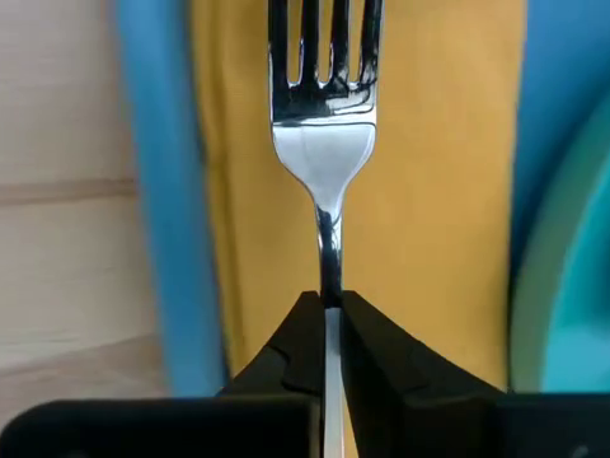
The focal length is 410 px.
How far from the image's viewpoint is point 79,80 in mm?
96

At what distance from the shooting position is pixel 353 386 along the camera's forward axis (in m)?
0.083

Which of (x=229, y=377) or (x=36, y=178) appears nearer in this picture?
(x=36, y=178)

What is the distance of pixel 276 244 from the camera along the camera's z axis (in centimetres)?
12.0

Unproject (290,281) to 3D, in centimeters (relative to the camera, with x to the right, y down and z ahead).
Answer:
(-0.5, 1.6, 12.5)

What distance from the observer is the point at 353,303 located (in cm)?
9.7

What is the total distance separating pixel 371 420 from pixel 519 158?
0.133 meters

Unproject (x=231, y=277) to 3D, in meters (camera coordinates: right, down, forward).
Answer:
(-0.021, 0.014, 0.116)

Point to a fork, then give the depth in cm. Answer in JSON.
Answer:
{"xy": [324, 115], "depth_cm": 9.4}

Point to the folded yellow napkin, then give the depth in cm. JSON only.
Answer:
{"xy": [411, 191], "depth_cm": 14.1}

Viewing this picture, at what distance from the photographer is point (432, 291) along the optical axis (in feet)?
0.504

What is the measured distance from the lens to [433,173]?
5.61 inches

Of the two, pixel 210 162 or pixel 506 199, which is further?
pixel 506 199

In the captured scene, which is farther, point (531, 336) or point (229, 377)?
point (531, 336)

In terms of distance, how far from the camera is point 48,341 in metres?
0.107

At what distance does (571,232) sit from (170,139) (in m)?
0.135

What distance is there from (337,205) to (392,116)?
50 millimetres

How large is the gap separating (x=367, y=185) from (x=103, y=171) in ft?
0.256

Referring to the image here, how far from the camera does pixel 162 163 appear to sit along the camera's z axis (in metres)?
0.096
